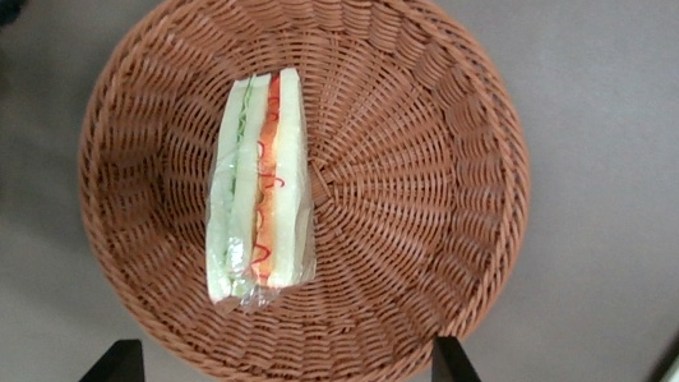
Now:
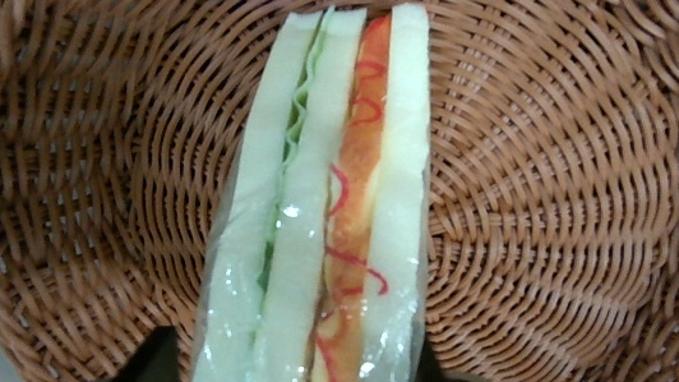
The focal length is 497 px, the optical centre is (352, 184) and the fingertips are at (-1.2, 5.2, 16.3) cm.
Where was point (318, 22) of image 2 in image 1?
[248, 83]
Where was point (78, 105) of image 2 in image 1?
[135, 142]
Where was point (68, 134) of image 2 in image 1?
[131, 157]
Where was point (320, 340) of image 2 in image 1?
[258, 208]
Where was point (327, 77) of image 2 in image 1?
[254, 106]
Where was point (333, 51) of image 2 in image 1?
[256, 95]
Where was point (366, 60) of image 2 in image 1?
[272, 96]
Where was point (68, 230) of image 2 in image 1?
[133, 210]
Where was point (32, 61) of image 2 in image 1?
[116, 121]
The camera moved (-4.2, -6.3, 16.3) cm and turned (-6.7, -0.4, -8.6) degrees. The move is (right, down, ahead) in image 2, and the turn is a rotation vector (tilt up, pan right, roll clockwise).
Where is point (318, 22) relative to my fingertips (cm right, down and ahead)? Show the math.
Match in image 1: (248, 83)
Lens distortion: small
Without the rotation = (248, 83) rotated by (6.7, 0.4, 8.6) degrees = (269, 6)
Parallax in x = 269 - 318 = -49 px
Pixels from centre = 269 - 352 = -83 px
Depth = (focal length * move right - pixels from centre * move ahead) / parallax = (497 * (-4.2) - (-83) * 16.3) / (-49) = (-2087.4 - (-1352.9)) / (-49) = -734.5 / (-49) = 15.0 cm
Right of the camera = (x - centre x) * depth / focal length = (318 - 352) * 15.0 / 497 = -1.0 cm
Down from the camera = (y - centre y) * depth / focal length = (22 - 184) * 15.0 / 497 = -4.9 cm
From the fingertips = (right, down, depth) - fingertips = (-1.0, -4.9, 15.0) - (-1.2, 5.2, 16.3) = (0.2, -10.1, -1.3) cm
Would closing now pinch that exact spot? no
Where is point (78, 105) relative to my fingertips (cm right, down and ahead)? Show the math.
Match in image 1: (135, 142)
Lens distortion: small
Without the rotation = (135, 142) rotated by (6.7, 0.4, 8.6) degrees = (148, 50)
Parallax in x = 148 - 78 = 70 px
Pixels from centre = 148 - 352 = -204 px
Depth = (focal length * move right - pixels from centre * move ahead) / parallax = (497 * (-4.2) - (-204) * 16.3) / 70 = (-2087.4 - (-3325.2)) / 70 = 1237.8 / 70 = 17.7 cm
Right of the camera = (x - centre x) * depth / focal length = (78 - 352) * 17.7 / 497 = -9.8 cm
Down from the camera = (y - centre y) * depth / focal length = (105 - 184) * 17.7 / 497 = -2.8 cm
From the fingertips = (right, down, depth) - fingertips = (-9.8, -2.8, 17.7) - (-1.2, 5.2, 16.3) = (-8.6, -8.0, 1.4) cm
Would closing now pinch that exact spot? no
